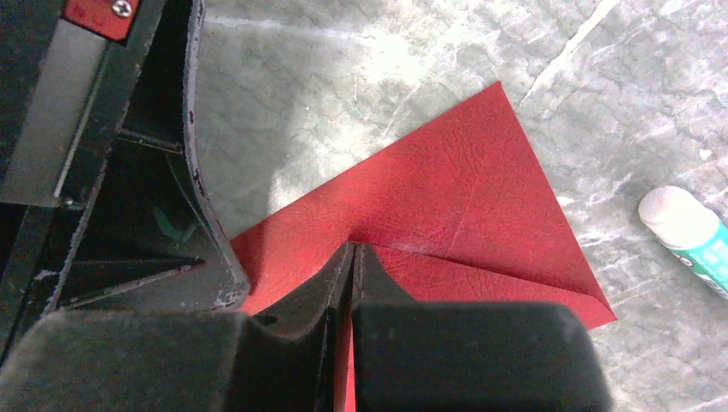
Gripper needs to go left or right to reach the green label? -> Looks like right.
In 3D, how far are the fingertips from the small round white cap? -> That's about 11.8 cm.
